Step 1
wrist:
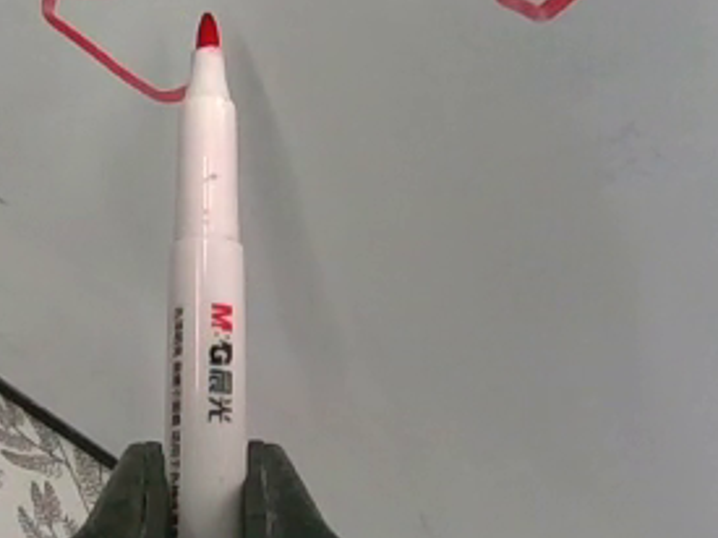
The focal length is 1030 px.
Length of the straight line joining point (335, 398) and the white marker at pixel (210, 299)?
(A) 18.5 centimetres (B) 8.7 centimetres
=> B
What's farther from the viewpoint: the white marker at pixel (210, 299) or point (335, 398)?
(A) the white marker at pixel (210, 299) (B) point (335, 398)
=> B
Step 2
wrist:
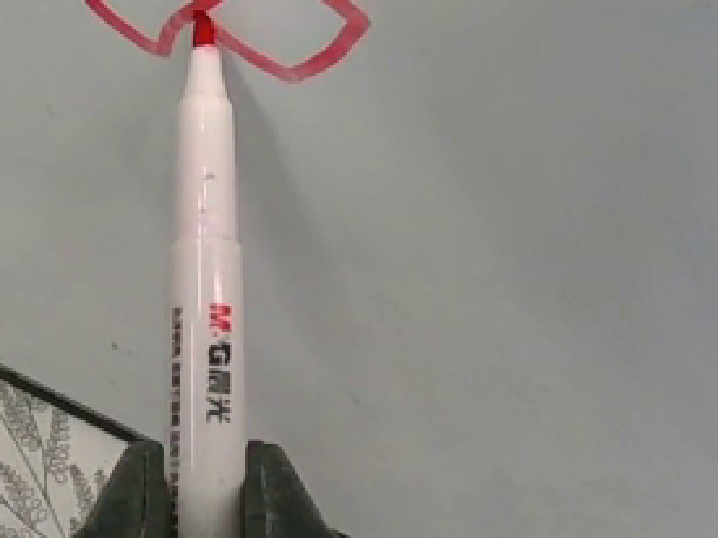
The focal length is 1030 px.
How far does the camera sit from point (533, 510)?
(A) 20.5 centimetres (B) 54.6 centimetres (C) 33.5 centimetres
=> A
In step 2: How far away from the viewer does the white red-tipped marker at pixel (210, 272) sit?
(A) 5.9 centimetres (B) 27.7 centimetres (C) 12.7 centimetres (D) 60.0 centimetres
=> C
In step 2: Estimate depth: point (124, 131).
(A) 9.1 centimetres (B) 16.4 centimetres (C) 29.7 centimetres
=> B
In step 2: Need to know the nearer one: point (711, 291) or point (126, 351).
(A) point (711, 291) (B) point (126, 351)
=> A
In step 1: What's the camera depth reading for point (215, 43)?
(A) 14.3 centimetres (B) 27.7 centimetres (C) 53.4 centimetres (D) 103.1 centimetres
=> A
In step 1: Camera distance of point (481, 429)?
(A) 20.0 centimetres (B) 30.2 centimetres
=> A
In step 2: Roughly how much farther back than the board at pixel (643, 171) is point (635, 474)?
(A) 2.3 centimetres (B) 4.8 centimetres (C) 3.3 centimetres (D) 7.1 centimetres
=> B
